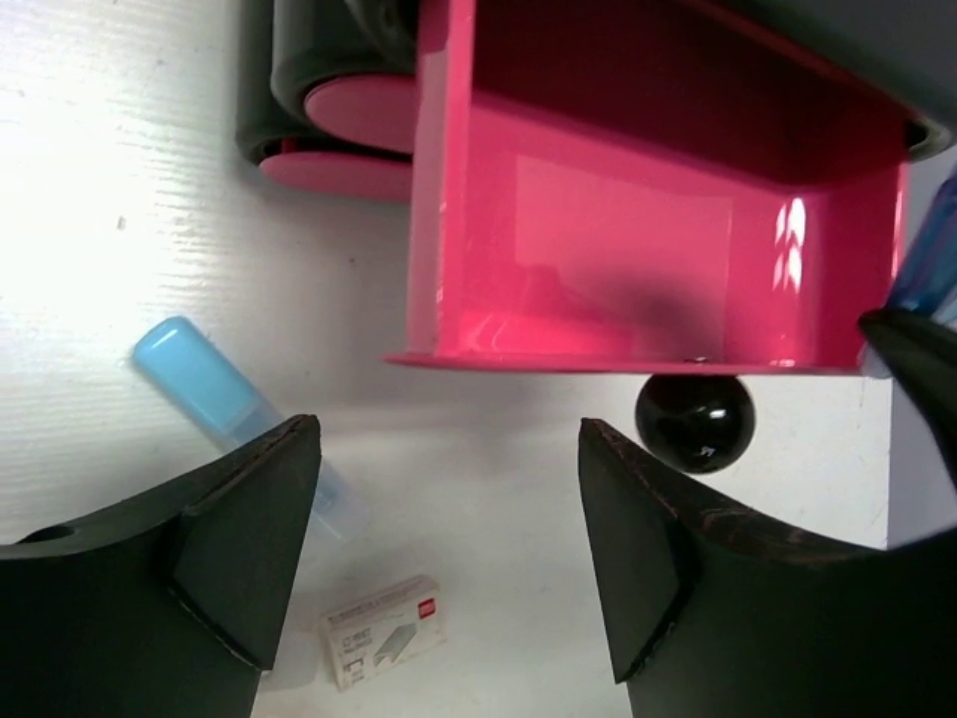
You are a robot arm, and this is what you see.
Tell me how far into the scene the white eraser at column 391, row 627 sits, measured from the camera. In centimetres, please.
About 26.4 cm from the camera.
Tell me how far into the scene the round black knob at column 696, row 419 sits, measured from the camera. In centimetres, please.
About 15.0 cm from the camera.
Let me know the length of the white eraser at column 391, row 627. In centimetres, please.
Estimated 5.3 cm.
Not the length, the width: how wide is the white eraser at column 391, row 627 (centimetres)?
The white eraser at column 391, row 627: about 3.2 cm.
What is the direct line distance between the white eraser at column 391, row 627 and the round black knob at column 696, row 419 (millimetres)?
Around 180 mm, point to point.
